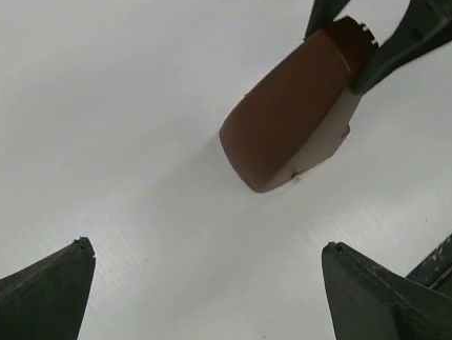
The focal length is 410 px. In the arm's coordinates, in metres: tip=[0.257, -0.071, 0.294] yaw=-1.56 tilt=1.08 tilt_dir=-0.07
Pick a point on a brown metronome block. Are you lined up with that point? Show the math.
Brown metronome block: at (285, 127)
Spot straight below the gripper: (178, 274)
Error right in the picture ≈ 0.075 m
Error up in the picture ≈ 0.107 m
Picture right, in the arm's axes = (cos(yaw), sin(yaw)) = (cos(-1.56), sin(-1.56)) = (0.011, -1.000)
Picture up, in the arm's axes = (-sin(yaw), cos(yaw)) = (1.000, 0.011)
Move = error right · picture right + error up · picture up = 0.075 · (0.011, -1.000) + 0.107 · (1.000, 0.011) = (0.108, -0.074) m
Target = tip + move = (0.257, -0.071) + (0.108, -0.074) = (0.365, -0.145) m
Length of the move = √(0.108² + (-0.074)²) = 0.131 m
Lined up (within 0.02 m)? 0.131 ≥ 0.02, so no
